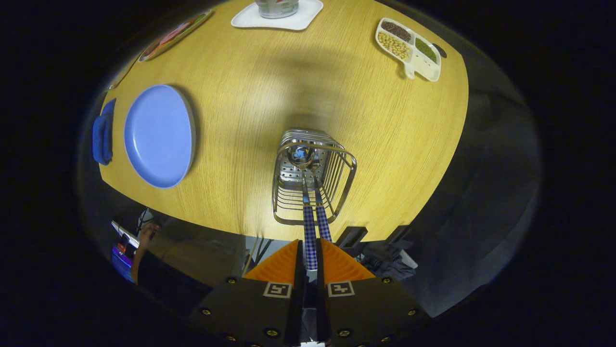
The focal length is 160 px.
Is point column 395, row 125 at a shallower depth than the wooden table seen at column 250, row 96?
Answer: no
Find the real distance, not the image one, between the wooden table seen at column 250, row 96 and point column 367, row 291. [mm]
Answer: roughly 258 mm
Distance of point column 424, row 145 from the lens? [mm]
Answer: roughly 257 mm
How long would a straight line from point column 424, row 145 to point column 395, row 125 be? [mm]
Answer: roughly 94 mm
